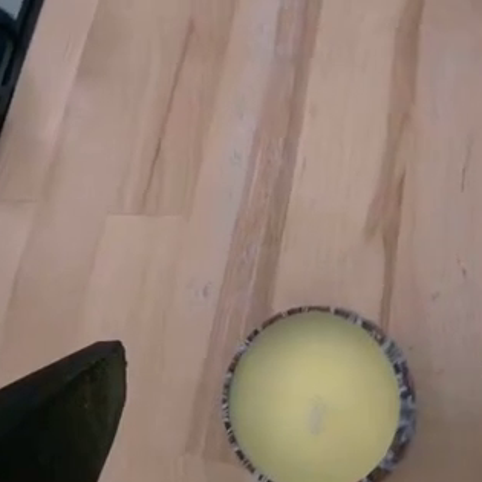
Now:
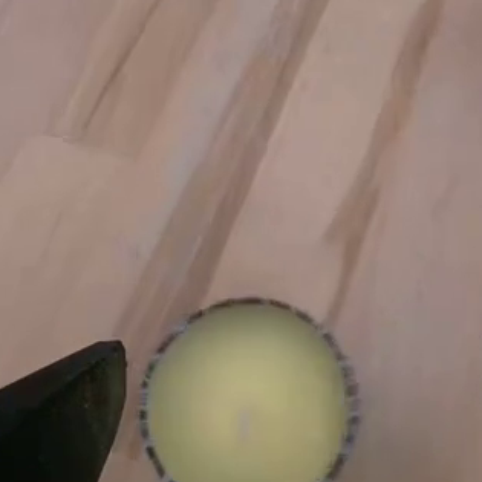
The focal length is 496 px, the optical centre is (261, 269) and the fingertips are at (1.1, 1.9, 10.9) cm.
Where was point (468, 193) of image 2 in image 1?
out of view
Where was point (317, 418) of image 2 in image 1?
[373, 403]
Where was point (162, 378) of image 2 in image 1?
[239, 392]
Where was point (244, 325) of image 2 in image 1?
[294, 333]
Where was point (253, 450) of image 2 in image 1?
[324, 439]
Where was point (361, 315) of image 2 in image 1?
[411, 303]
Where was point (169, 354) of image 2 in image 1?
[239, 370]
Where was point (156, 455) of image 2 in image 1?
[245, 456]
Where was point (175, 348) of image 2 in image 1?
[243, 364]
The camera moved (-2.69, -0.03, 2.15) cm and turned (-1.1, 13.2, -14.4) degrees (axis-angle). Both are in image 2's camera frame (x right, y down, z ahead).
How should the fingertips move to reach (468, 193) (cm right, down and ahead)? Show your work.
Same point in image 1: out of view, so can't triangulate
Depth by eye ≈ 19.1 cm
Right of the camera = (x - centre x) · depth / focal length = (468 - 261) · 19.1 / 496 = 8.0 cm
Down from the camera = (y - centre y) · depth / focal length = (193 - 269) · 19.1 / 496 = -2.9 cm
Offset = (right, down, depth) - fingertips = (8.0, -2.9, 19.1) - (1.1, 1.9, 10.9) = (6.9, -4.8, 8.2) cm
Between the fingers? no
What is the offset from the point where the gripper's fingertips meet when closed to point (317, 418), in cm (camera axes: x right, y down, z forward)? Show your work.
Same point in image 1: (373, 403)
Lens distortion: small
Without the rotation = (373, 403) rotated by (1.1, -13.2, 14.4) degrees = (223, 400)
Disparity in x = 223 - 317 = -94 px
Pixels from centre = 223 - 261 = -38 px
Depth = (focal length · move right - pixels from centre · move ahead) / disparity = (496 · (-2.69) - (-38) · 2.15) / (-94) = (-1334.24 - (-81.7)) / (-94) = -1252.54 / (-94) = 13.3 cm
Right of the camera = (x - centre x) · depth / focal length = (317 - 261) · 13.3 / 496 = 1.5 cm
Down from the camera = (y - centre y) · depth / focal length = (418 - 269) · 13.3 / 496 = 4.0 cm
Offset = (right, down, depth) - fingertips = (1.5, 4.0, 13.3) - (1.1, 1.9, 10.9) = (0.4, 2.1, 2.4) cm
Between the fingers? no
